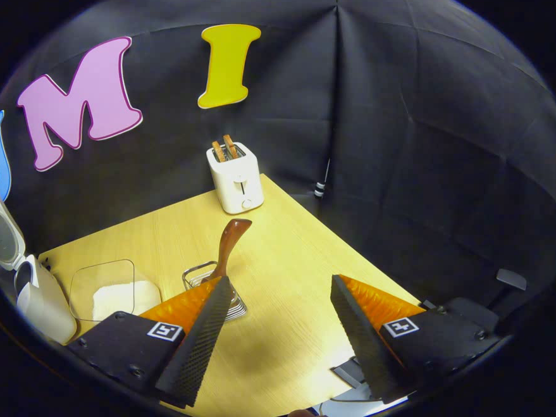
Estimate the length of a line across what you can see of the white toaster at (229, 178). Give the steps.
True size ≈ 12.4 cm
Endpoints: (214, 183), (258, 171)
Size in pixels = √((258 - 214)² + (183 - 171)²) = 46 px
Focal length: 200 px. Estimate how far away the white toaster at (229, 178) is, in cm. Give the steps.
Distance from the camera = focal length · true size / size in pixels = 200 · 12.4 / 46 = 53.9 cm
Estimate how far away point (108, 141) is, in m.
0.38
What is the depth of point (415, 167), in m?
0.49
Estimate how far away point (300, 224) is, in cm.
52.3
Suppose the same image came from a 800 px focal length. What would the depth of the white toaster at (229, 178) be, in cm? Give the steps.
Distance from the camera = focal length · true size / size in pixels = 800 · 12.4 / 46 = 215.7 cm
